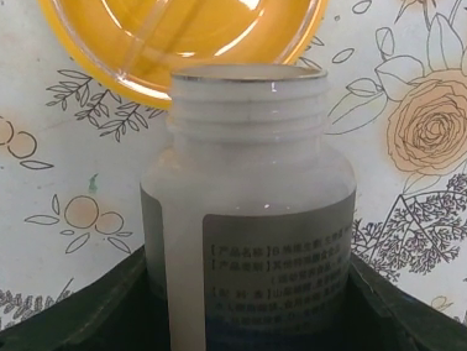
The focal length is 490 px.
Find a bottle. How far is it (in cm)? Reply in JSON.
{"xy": [247, 199], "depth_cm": 9.3}
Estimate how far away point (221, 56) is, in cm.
13.8
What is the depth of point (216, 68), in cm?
10.6
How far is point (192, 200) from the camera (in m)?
0.095
